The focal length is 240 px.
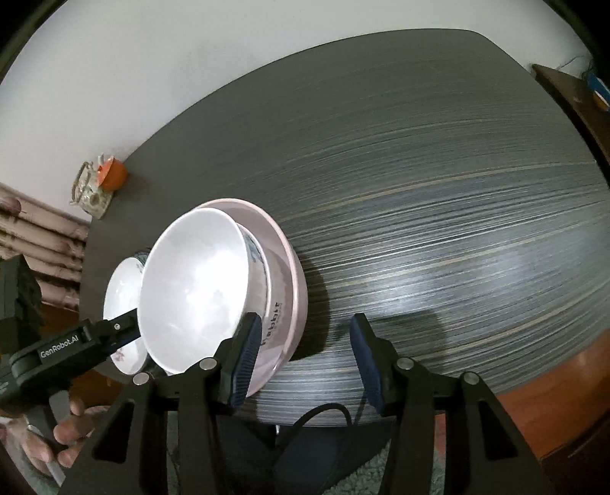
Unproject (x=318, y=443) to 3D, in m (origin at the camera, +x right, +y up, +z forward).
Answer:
(0.012, -0.147, 0.148)

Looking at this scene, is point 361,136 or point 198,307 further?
point 361,136

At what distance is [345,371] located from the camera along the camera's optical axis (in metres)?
0.157

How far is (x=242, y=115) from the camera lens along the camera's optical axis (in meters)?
0.292

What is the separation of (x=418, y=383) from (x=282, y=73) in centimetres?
43.1

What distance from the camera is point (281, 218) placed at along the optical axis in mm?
214

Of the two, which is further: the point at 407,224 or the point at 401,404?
the point at 407,224

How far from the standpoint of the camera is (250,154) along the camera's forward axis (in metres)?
0.257

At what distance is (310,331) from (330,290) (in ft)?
0.117

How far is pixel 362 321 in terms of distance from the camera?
0.104m

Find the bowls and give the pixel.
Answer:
(281, 289)

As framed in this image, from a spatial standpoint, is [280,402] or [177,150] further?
[177,150]

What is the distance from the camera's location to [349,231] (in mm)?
187

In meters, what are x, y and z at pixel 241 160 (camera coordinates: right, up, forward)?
(-0.075, 0.122, 0.259)

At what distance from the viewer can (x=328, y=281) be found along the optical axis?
0.183m

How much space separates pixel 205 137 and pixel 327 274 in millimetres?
300

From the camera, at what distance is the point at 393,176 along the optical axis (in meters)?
0.185

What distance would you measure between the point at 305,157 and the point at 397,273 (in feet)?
0.482
